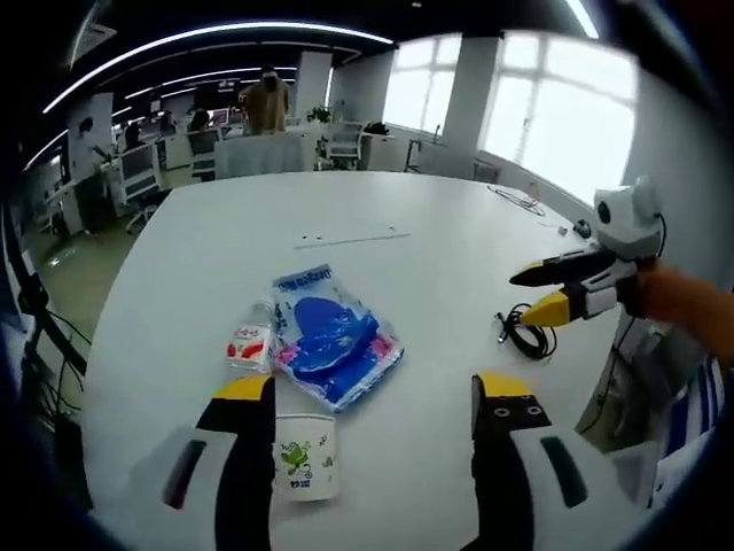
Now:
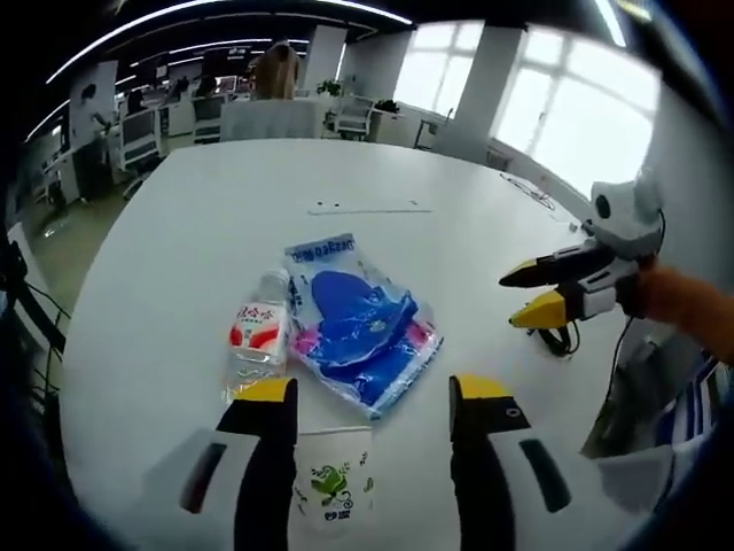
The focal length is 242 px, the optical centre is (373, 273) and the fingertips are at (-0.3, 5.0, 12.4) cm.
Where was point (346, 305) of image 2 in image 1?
[321, 325]
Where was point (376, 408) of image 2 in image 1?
[339, 404]
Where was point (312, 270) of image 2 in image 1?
[295, 297]
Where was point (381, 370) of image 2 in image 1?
[346, 375]
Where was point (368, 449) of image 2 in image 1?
[328, 434]
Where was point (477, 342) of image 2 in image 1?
[443, 351]
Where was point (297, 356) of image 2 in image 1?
[279, 365]
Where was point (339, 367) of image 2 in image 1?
[308, 372]
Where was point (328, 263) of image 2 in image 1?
[309, 290]
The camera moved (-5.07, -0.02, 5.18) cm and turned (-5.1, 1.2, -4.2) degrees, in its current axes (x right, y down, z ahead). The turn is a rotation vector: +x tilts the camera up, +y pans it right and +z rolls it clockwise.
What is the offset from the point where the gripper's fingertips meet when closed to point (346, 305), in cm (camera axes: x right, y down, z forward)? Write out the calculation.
Match in image 1: (321, 325)
Lens distortion: too large to triangulate
Depth by eye ≈ 27.3 cm
Right of the camera = (x - centre x) · depth / focal length = (346 - 373) · 27.3 / 242 = -3.0 cm
Down from the camera = (y - centre y) · depth / focal length = (305 - 273) · 27.3 / 242 = 3.6 cm
Offset = (right, down, depth) - fingertips = (-3.0, 3.6, 27.3) - (-0.3, 5.0, 12.4) = (-2.7, -1.4, 14.9) cm
If I closed now, would that point be between the fingertips? no
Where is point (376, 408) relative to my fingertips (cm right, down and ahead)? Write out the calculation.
Match in image 1: (339, 404)
Lens distortion: too large to triangulate
Depth by eye ≈ 17.7 cm
Right of the camera ≈ 0.3 cm
Down from the camera ≈ 11.1 cm
Offset = (right, down, depth) - fingertips = (0.3, 11.1, 17.7) - (-0.3, 5.0, 12.4) = (0.6, 6.1, 5.3) cm
If I closed now, would that point be between the fingertips? no
